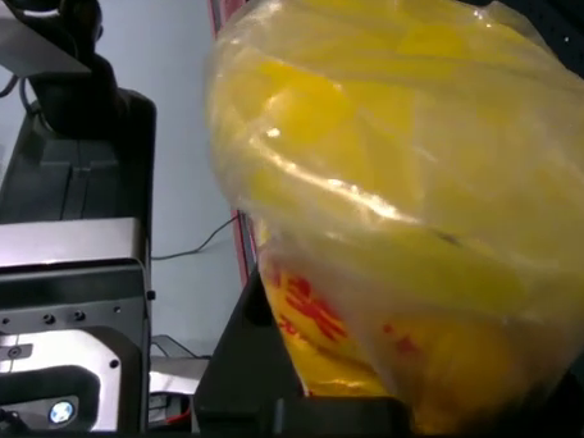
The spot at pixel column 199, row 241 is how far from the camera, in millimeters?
1268mm

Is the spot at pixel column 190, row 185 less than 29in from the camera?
no

